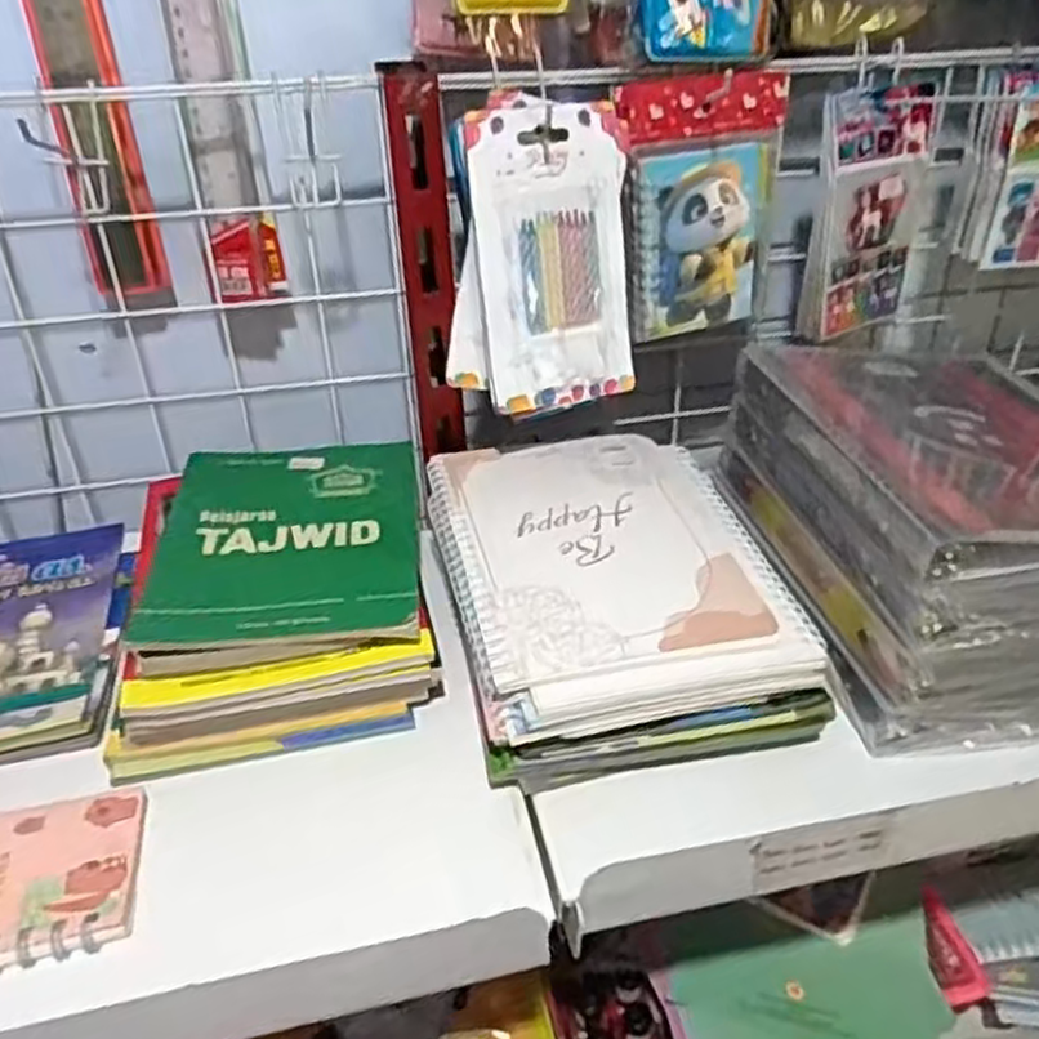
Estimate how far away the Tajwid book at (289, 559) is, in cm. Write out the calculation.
Edge pixels: (131, 609), (419, 594)
Actual size ~ 15.9 cm
Apparent size = sqrt((419 - 131)**2 + (609 - 594)**2) = 288 px
Focal length ~ 950 px
Depth = focal length * actual size / apparent size = 950 * 15.9 / 288 = 52.4 cm
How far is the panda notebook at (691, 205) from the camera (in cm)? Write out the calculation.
Edge pixels: (697, 72), (697, 332)
Actual size ~ 15.4 cm
Apparent size = 332 - 72 = 260 px
Depth = focal length * actual size / apparent size = 950 * 15.4 / 260 = 56.3 cm
